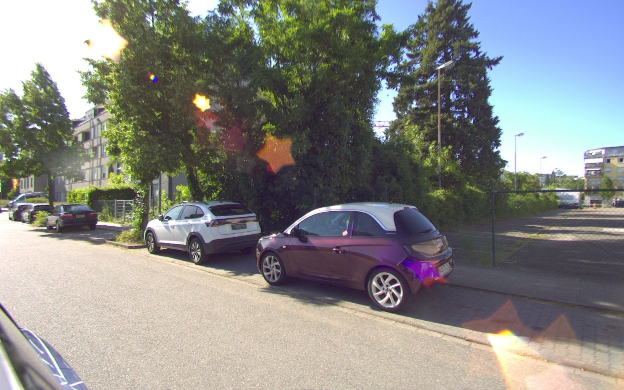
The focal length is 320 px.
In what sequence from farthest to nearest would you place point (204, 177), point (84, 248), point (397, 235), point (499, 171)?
point (499, 171) > point (204, 177) > point (84, 248) > point (397, 235)

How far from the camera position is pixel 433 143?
27.6 m

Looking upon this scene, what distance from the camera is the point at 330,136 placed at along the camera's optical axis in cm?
1148

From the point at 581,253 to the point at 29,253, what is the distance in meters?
17.4

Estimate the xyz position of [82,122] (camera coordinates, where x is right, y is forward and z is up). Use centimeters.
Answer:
(-4108, 5915, 1266)

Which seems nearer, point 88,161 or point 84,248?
point 84,248

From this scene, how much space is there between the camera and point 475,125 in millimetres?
29301

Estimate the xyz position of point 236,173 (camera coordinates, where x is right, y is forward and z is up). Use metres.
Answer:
(-2.87, 13.11, 0.81)

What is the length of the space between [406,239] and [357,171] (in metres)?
9.08

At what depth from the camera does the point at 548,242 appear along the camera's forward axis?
13.5 metres

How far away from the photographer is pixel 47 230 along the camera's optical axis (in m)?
18.5

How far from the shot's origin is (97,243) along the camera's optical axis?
12942mm

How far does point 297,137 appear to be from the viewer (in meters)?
11.5

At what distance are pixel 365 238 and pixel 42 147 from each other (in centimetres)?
2441

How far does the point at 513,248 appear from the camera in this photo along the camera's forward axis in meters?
11.6

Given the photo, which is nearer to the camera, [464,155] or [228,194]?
[228,194]

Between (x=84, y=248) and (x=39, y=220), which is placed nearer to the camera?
(x=84, y=248)

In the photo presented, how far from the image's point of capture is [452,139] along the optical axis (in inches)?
1062

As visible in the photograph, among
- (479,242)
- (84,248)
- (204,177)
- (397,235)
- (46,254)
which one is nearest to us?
(397,235)

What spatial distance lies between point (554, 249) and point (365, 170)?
23.5 feet

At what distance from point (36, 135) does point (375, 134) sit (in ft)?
70.1

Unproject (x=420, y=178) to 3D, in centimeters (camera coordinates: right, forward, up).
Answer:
(551, 1581, 72)

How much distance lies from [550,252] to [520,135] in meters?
38.2
